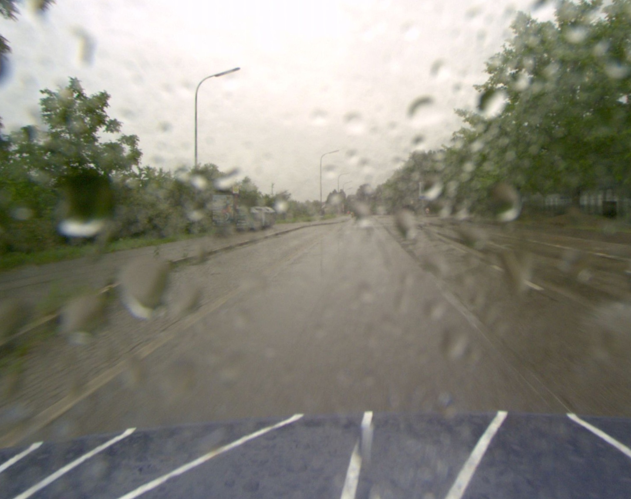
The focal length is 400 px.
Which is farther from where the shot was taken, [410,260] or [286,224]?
[286,224]

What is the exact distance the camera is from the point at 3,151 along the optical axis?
535 inches

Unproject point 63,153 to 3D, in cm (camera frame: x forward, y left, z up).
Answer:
(2085, 1199, 476)

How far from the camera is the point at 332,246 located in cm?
1745

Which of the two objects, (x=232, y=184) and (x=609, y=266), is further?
(x=232, y=184)

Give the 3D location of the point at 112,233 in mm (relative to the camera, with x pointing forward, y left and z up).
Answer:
(19886, 9159, 838)

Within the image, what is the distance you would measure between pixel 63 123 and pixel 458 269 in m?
17.3

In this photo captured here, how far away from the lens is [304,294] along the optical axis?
314 inches

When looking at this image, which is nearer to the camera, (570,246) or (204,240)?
(570,246)

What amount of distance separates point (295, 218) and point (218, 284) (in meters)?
33.5

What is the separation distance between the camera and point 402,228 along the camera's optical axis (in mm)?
30580

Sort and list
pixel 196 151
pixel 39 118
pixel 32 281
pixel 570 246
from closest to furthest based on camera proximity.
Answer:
pixel 32 281 < pixel 570 246 < pixel 39 118 < pixel 196 151

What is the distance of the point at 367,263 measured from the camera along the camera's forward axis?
11.9 metres

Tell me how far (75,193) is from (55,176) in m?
1.13

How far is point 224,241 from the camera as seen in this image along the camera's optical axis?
66.4 feet

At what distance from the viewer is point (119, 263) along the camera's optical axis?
41.5 feet

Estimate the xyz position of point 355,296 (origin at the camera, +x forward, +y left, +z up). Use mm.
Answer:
(7583, -826, -867)

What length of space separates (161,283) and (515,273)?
850cm

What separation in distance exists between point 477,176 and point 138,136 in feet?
109

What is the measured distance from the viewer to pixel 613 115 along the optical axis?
23073mm

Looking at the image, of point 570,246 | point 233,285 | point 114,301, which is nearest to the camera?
point 114,301

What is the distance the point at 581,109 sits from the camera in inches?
805

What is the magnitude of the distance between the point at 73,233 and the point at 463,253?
17.8 meters
